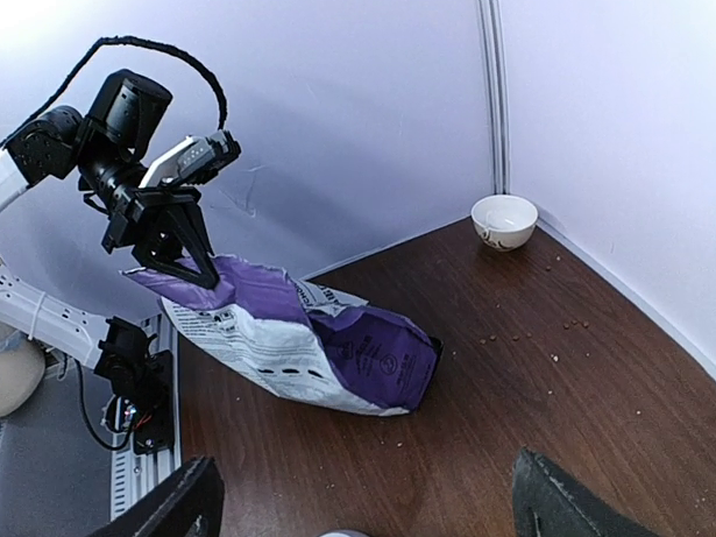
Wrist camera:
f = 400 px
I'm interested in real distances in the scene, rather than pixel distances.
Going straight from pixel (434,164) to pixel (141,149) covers 56 cm.
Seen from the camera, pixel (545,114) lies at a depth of 60 cm.
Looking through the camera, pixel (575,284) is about 57 cm away.
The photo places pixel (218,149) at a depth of 30 cm.
